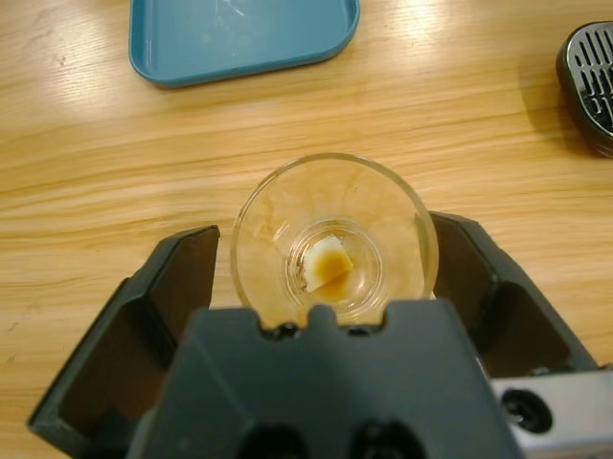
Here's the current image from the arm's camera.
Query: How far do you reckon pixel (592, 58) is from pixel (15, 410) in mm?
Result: ~428 mm
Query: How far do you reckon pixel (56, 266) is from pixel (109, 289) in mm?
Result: ~46 mm
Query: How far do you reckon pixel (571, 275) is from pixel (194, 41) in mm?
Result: ~300 mm
